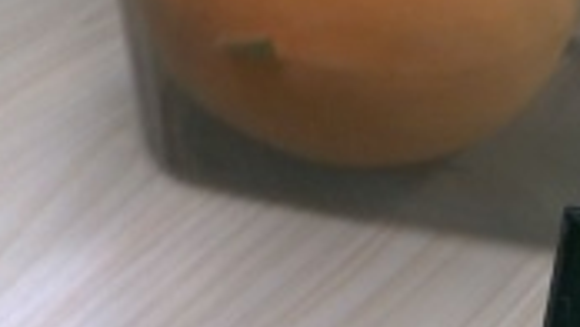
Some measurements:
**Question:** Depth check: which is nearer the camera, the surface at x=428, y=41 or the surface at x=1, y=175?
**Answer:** Depth-wise, of the surface at x=428, y=41 and the surface at x=1, y=175, the nearer is the surface at x=428, y=41.

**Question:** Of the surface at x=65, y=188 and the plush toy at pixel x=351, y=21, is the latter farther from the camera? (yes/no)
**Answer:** no

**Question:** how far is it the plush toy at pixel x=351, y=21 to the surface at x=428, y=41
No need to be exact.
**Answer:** In the real scene, the plush toy at pixel x=351, y=21 and the surface at x=428, y=41 are separated by 2 cm, point to point.

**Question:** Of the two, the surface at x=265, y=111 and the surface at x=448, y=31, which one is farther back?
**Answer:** Checking the surface at x=265, y=111 against the surface at x=448, y=31, the farther from the camera turns out to be the surface at x=265, y=111.

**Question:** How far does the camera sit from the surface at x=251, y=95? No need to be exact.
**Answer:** The range from the camera to the surface at x=251, y=95 is 22 cm.

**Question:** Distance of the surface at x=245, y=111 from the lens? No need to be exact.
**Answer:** The depth at the surface at x=245, y=111 is 23 cm.

